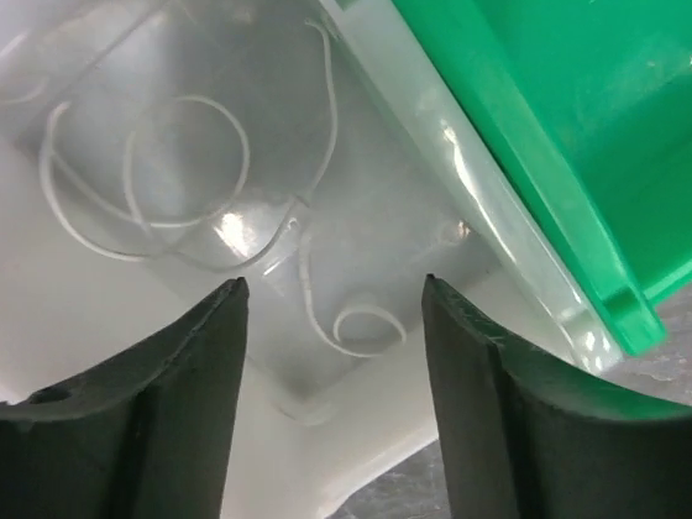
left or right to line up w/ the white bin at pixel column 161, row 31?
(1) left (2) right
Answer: 1
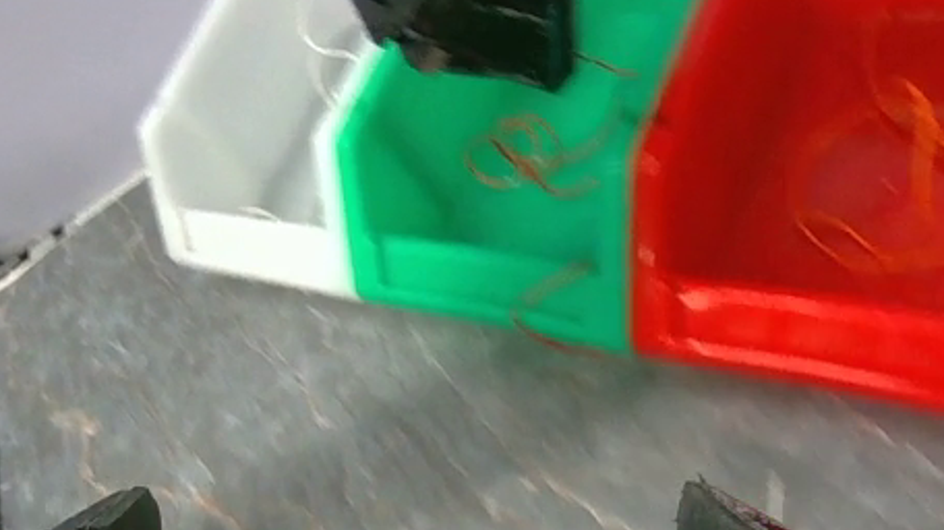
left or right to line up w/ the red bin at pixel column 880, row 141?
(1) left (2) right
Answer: 2
